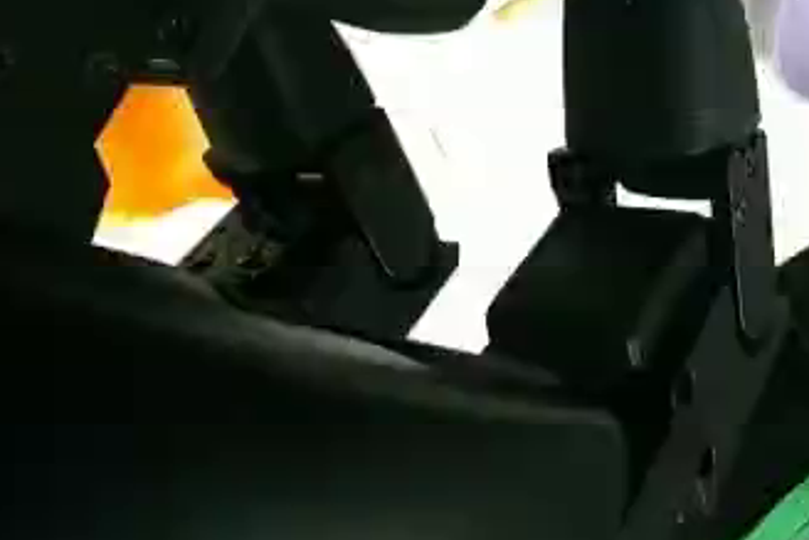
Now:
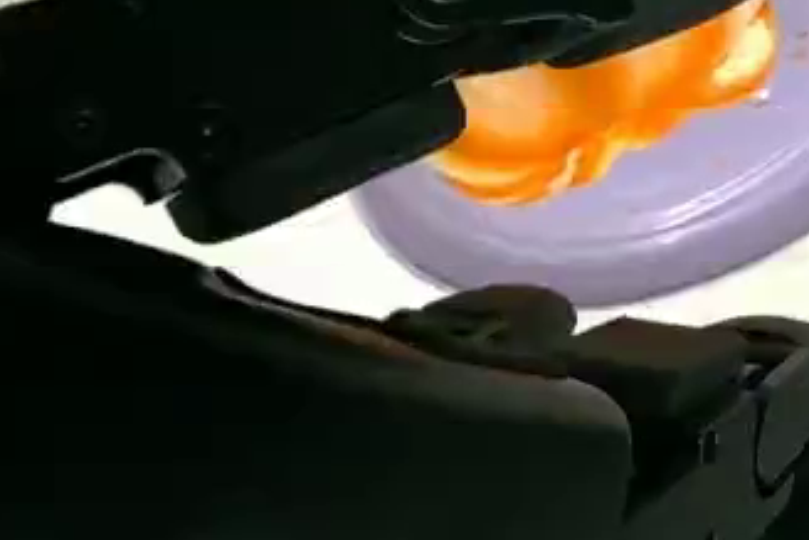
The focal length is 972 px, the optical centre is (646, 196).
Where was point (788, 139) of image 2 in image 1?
out of view
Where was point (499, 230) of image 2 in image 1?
out of view
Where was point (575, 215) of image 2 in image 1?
out of view
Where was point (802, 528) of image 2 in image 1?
out of view
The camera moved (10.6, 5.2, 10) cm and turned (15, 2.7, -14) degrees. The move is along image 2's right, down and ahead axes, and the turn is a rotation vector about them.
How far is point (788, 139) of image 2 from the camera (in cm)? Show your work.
Match in image 1: out of view, so can't triangulate
Depth by eye ≈ 33.7 cm
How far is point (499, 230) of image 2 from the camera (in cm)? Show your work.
Match in image 1: out of view, so can't triangulate
Depth by eye ≈ 30.6 cm
